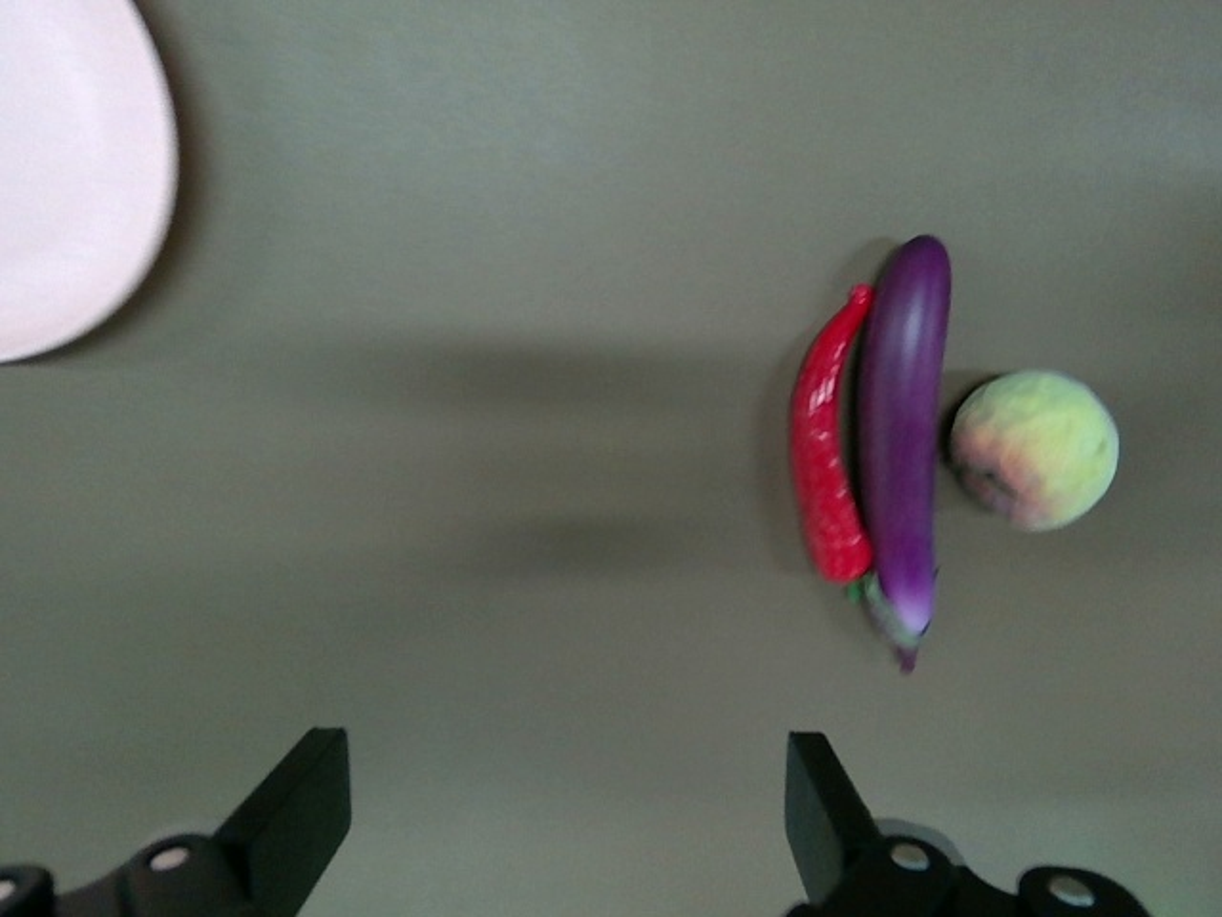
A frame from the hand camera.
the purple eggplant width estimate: 4 centimetres
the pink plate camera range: 30 centimetres
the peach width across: 8 centimetres
